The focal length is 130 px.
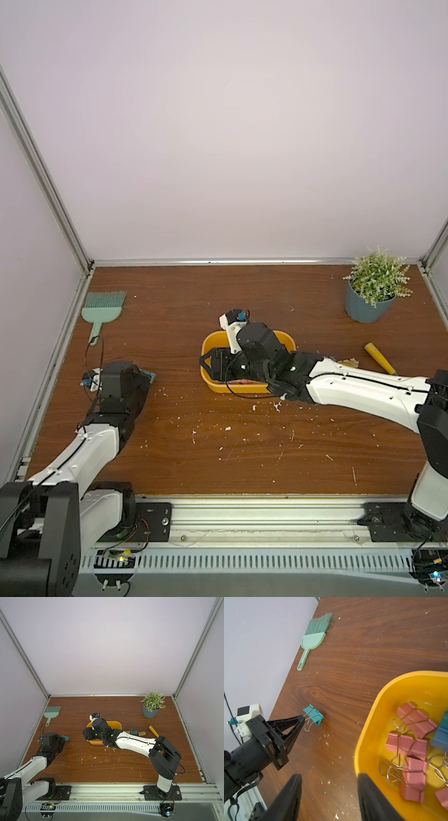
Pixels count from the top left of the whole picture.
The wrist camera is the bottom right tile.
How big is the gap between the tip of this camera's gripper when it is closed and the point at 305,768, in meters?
0.234

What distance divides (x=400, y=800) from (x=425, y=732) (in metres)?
0.096

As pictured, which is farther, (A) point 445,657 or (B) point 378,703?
(A) point 445,657

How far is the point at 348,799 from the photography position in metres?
0.233

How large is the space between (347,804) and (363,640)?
0.346m

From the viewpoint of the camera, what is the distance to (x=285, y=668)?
1.671 feet

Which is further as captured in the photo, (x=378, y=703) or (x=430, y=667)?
(x=430, y=667)

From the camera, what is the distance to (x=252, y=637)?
1.337ft

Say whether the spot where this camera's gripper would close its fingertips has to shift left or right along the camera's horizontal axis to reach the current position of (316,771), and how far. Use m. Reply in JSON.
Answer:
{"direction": "left", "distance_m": 0.038}

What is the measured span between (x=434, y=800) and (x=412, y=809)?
0.106 feet

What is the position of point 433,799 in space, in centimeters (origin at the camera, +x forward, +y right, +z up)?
(17.8, 12.7, -11.1)

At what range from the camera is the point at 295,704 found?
403 millimetres

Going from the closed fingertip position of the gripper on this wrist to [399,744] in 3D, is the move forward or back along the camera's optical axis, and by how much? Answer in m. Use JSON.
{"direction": "forward", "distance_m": 0.114}

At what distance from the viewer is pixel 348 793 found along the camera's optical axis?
0.775 feet

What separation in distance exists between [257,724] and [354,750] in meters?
0.188

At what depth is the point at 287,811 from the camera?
0.194 ft

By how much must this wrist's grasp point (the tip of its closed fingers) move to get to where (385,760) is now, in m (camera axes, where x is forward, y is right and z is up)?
(0.125, 0.090, -0.029)

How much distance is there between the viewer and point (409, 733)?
216mm

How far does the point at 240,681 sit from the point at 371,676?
16.96 inches

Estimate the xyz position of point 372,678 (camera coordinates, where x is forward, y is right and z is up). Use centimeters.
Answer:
(28.6, 7.8, 6.3)

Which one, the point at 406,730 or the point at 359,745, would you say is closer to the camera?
the point at 359,745

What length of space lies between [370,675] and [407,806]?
0.223 meters

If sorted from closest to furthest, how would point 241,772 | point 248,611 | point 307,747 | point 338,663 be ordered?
1. point 241,772
2. point 307,747
3. point 338,663
4. point 248,611

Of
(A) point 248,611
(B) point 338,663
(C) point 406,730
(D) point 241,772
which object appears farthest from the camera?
(A) point 248,611

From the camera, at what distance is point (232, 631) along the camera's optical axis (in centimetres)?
36.6

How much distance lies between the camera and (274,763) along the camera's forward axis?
0.216m

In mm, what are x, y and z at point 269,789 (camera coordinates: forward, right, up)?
(343, -194, -217)
